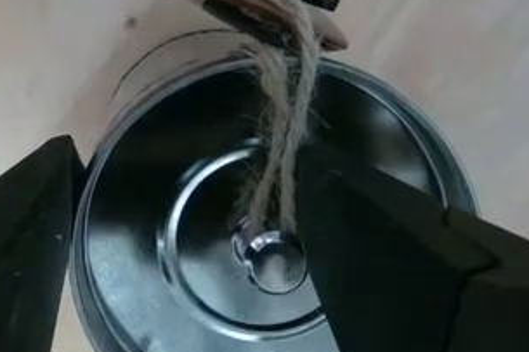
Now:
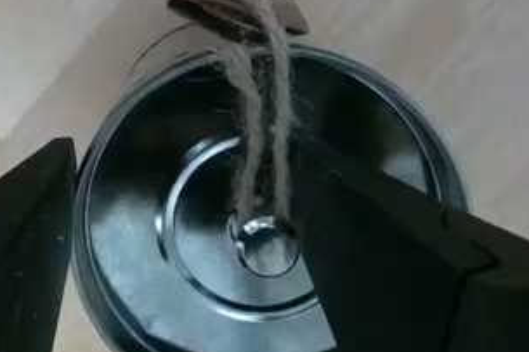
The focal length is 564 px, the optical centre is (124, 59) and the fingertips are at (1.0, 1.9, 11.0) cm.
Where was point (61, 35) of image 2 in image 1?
[27, 120]
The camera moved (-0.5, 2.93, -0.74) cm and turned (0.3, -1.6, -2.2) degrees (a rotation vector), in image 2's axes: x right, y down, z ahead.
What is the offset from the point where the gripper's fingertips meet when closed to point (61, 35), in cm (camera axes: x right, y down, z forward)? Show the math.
Match in image 1: (27, 120)
Lens distortion: small
With the camera's turn undone = (27, 120) rotated by (-0.3, 1.6, 2.2) degrees = (41, 119)
Shift in y = 119 - 35 = 84 px
Pixels from centre = 119 - 59 = 60 px
Depth = (focal length * move down - pixels from centre * move ahead) / shift = (564 * 2.93 - 60 * (-0.74)) / 84 = (1652.52 - (-44.4)) / 84 = 1696.92 / 84 = 20.2 cm
Right of the camera = (x - centre x) * depth / focal length = (61 - 124) * 20.2 / 564 = -2.3 cm
Down from the camera = (y - centre y) * depth / focal length = (35 - 59) * 20.2 / 564 = -0.9 cm
From the fingertips = (right, down, depth) - fingertips = (-2.3, -0.9, 20.2) - (1.0, 1.9, 11.0) = (-3.3, -2.8, 9.2) cm
Between the fingers? no
